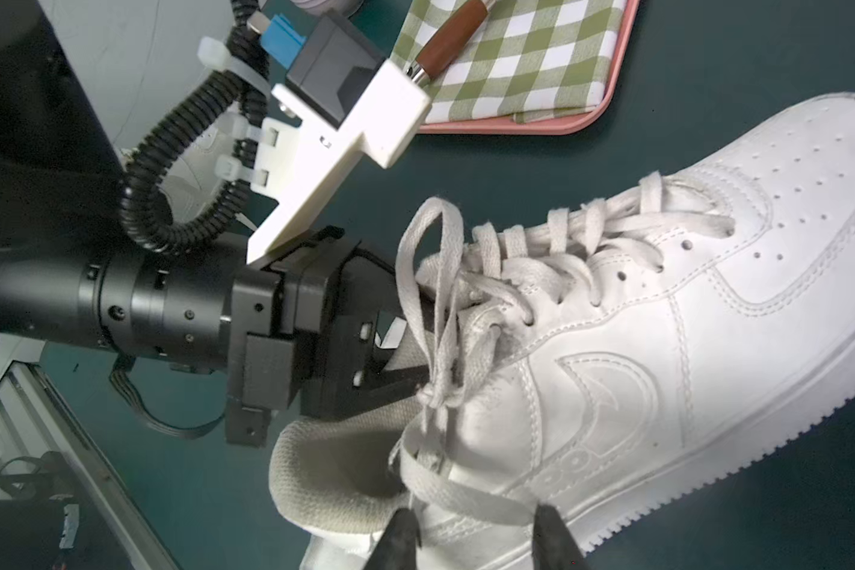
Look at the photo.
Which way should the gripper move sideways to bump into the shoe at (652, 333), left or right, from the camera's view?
Right.

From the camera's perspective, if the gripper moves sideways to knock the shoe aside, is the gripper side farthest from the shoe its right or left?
Left.

